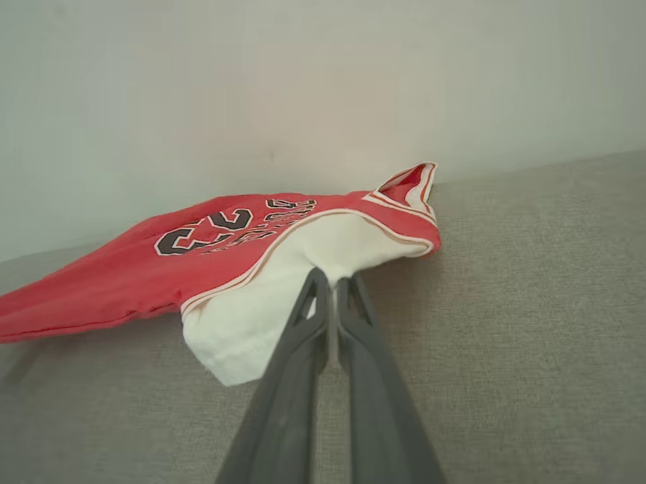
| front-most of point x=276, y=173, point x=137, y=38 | Point x=137, y=38 |
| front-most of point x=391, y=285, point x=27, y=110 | Point x=391, y=285 |
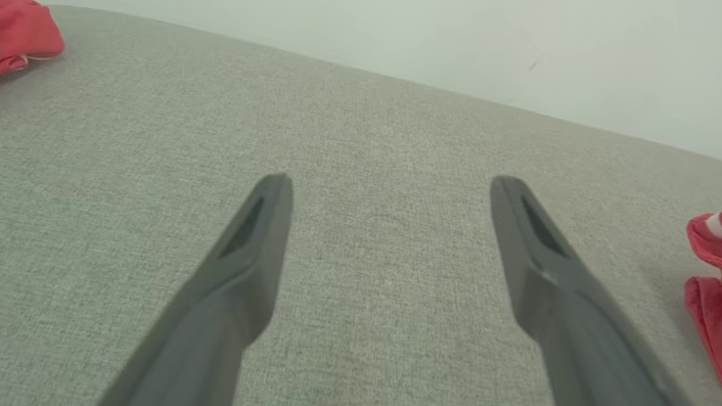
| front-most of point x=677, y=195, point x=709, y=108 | Point x=677, y=195 |
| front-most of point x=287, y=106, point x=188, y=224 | Point x=188, y=224 |
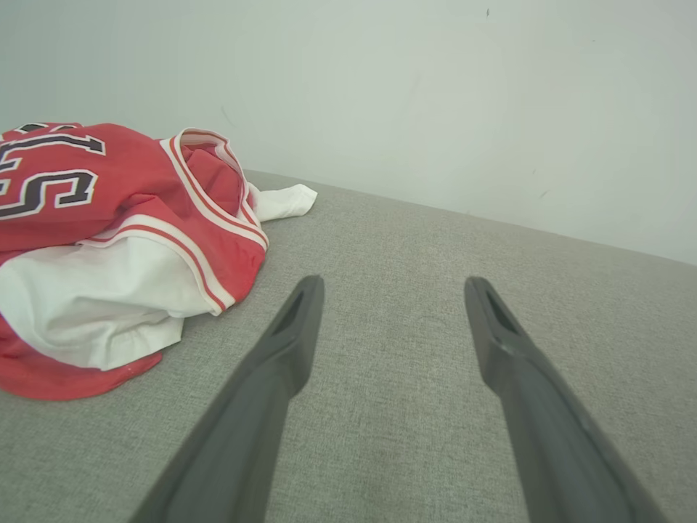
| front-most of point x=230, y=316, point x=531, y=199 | Point x=230, y=316 |
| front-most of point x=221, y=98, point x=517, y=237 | Point x=517, y=237 |
